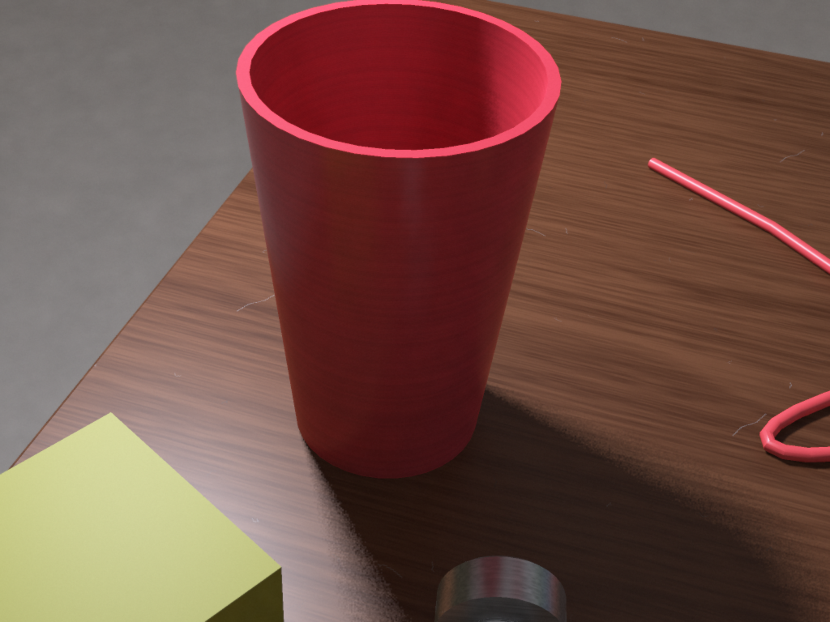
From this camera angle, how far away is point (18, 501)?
0.802 feet

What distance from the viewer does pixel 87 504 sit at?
0.245 m

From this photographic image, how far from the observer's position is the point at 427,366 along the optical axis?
0.985 ft

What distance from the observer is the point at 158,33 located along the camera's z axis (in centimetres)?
201.6

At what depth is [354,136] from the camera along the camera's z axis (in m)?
0.325

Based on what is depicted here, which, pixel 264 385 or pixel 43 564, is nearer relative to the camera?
pixel 43 564

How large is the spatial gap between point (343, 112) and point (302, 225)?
5.7 centimetres

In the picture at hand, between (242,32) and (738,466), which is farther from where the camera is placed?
(242,32)

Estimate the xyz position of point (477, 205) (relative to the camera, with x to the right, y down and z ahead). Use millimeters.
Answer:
(14, -24, 267)

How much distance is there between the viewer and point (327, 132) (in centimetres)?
32.0

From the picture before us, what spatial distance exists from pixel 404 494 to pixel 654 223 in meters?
0.159

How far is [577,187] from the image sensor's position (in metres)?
0.446

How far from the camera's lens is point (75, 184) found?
1.666 metres

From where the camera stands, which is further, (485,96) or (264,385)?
(264,385)

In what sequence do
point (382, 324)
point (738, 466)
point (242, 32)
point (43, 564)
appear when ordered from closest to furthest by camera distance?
point (43, 564)
point (382, 324)
point (738, 466)
point (242, 32)

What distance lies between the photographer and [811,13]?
7.158 feet

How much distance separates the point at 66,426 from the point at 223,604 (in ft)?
0.433

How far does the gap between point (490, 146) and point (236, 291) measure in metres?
0.157

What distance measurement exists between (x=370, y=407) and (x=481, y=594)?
2.50 inches

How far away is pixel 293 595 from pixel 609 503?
90mm

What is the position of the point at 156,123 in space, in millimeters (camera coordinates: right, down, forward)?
(-386, -281, 1797)

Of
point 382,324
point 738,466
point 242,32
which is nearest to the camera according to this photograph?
point 382,324

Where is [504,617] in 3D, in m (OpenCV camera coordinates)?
(0.020, 0.069, 0.270)
